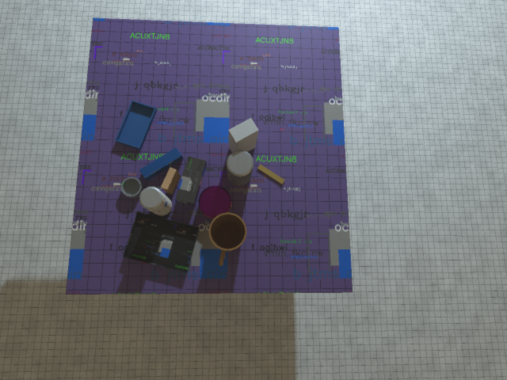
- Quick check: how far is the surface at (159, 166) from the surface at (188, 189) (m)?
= 0.102
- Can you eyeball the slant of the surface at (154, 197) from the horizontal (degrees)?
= 0
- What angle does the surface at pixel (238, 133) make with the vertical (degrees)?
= 90
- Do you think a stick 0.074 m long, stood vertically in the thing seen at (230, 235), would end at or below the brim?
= Yep
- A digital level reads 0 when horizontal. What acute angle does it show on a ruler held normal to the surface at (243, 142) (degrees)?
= 1
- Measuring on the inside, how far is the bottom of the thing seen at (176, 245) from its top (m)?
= 0.017
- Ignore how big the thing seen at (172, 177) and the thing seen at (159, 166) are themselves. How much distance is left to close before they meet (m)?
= 0.023
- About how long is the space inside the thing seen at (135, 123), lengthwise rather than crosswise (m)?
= 0.118
